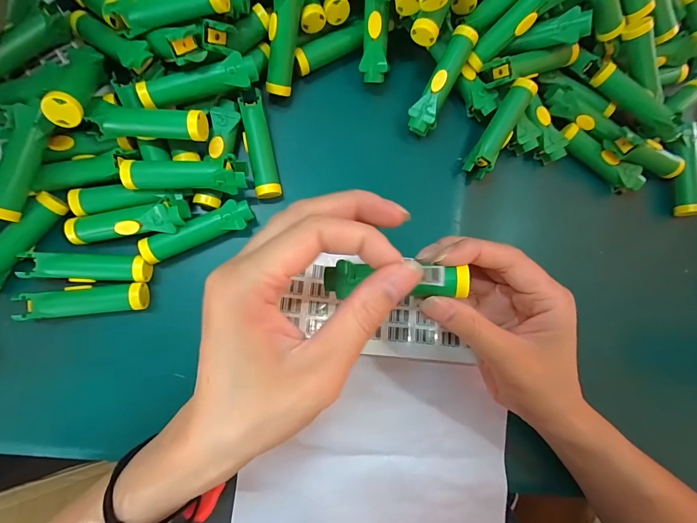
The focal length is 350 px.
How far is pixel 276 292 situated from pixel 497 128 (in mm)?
235

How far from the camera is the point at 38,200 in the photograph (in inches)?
9.49

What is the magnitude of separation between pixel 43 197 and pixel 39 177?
1.4cm

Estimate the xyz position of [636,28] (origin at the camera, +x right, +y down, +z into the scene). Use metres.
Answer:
(0.225, -0.182, 0.274)

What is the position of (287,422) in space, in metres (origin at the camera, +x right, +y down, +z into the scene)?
(-0.025, 0.066, 0.143)

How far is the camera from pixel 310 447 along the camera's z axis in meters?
0.272

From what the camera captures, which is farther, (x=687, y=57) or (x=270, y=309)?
(x=687, y=57)

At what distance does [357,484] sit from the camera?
0.272 m

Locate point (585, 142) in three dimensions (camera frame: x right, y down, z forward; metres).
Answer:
(0.200, -0.100, 0.295)

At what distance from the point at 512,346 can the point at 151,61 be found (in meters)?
0.300

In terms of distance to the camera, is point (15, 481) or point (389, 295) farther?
point (15, 481)

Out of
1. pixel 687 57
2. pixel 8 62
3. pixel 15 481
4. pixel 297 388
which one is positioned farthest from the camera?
pixel 15 481

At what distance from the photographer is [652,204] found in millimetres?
328

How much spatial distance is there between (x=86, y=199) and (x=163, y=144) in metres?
0.065

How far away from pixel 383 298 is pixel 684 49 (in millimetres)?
368

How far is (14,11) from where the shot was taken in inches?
9.72

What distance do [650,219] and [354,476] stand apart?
14.13 inches

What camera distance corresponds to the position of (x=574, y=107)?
0.956 ft

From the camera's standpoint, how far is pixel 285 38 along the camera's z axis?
255mm

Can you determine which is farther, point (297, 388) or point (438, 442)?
point (438, 442)

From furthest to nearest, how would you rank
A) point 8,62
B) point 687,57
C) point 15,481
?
point 15,481 → point 687,57 → point 8,62

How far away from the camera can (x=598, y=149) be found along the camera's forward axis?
29.5cm

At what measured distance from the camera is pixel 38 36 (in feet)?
0.804
